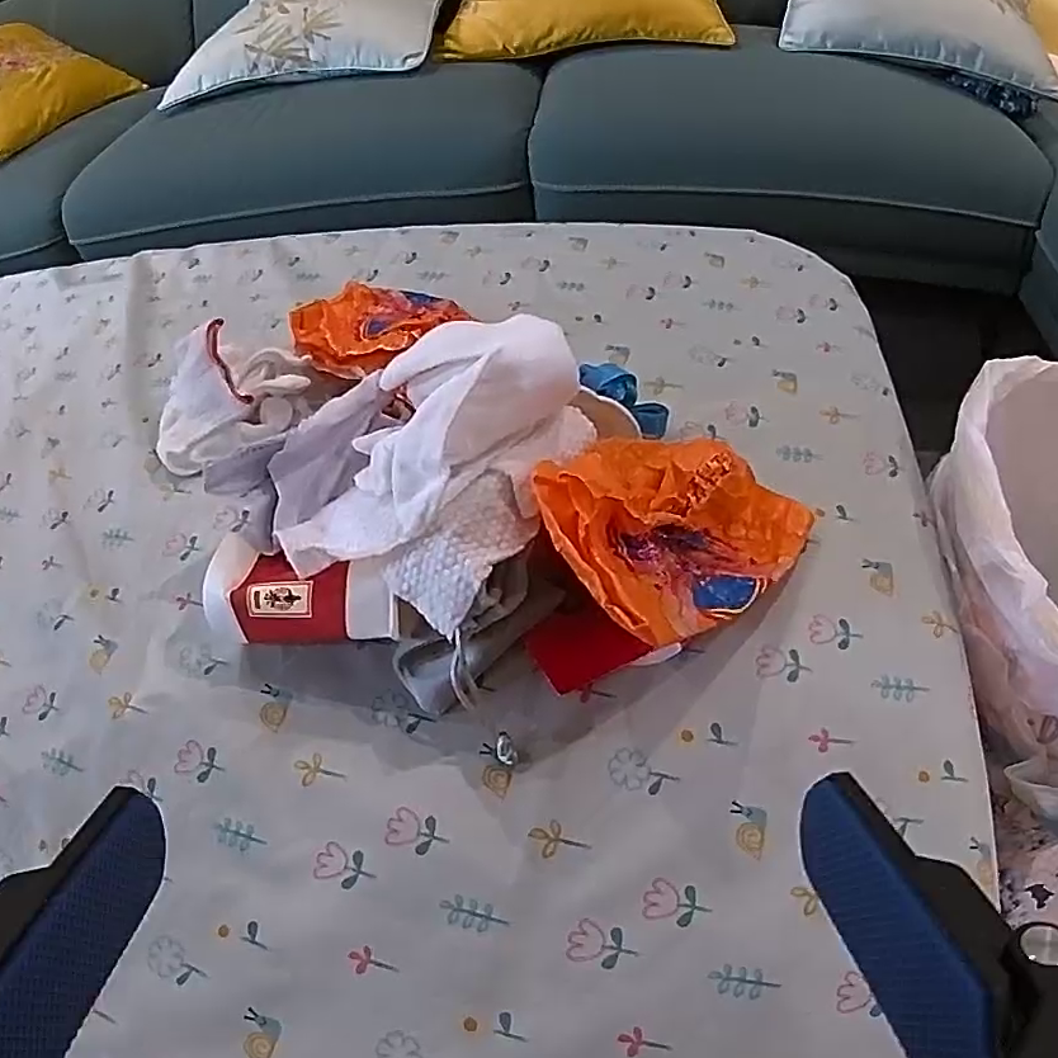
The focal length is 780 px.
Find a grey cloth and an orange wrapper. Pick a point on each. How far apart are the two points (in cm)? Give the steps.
Grey cloth: pixel (519, 599), depth ≈ 28.5 cm
Orange wrapper: pixel (674, 537), depth ≈ 30.9 cm
Gap across the image ≈ 6.8 cm
Depth gap = 30.9 − 28.5 = 2.4 cm
Straight-line distance = √(gap across the image² + depth gap²) = √(6.8² + 2.4²) = 7.2 cm
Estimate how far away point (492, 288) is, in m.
0.495
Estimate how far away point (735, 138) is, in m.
0.804
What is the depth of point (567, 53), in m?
0.954
